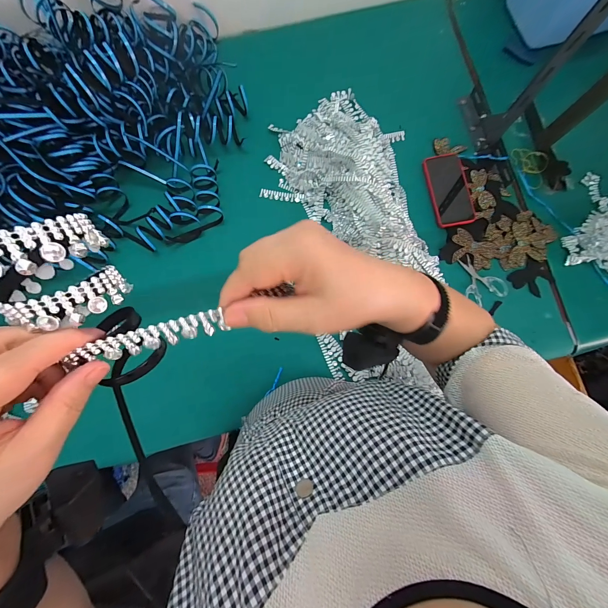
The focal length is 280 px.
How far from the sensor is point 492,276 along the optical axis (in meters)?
0.58

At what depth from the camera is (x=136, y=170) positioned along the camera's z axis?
59.4 cm

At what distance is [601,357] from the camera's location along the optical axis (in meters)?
1.09

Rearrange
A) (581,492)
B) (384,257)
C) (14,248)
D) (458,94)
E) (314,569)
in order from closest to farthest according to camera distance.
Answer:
(14,248)
(581,492)
(314,569)
(384,257)
(458,94)

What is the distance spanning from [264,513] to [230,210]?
0.56 meters

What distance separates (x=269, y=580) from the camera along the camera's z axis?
0.582 ft

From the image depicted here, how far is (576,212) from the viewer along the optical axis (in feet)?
1.95

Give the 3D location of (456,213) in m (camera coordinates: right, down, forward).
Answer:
(0.469, -0.277, 0.851)

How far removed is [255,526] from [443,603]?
121mm

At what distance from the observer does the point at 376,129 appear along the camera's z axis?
632mm

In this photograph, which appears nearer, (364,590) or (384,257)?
(364,590)

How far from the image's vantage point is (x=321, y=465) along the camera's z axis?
0.24 m

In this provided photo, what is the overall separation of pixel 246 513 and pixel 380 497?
102mm

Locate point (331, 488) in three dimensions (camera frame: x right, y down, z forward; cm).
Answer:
(2.2, 14.9, 22.2)

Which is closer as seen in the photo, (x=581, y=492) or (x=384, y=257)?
(x=581, y=492)

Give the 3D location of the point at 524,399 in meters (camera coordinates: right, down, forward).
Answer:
(0.173, 0.075, 0.216)

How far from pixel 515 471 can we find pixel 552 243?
62.0 cm

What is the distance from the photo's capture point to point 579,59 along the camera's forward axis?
0.71 metres

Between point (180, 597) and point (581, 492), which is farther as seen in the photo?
point (180, 597)

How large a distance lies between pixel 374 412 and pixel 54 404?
0.23 metres

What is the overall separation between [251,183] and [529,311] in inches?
25.89

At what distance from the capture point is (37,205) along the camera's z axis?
54.5 centimetres

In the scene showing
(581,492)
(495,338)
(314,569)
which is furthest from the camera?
(495,338)
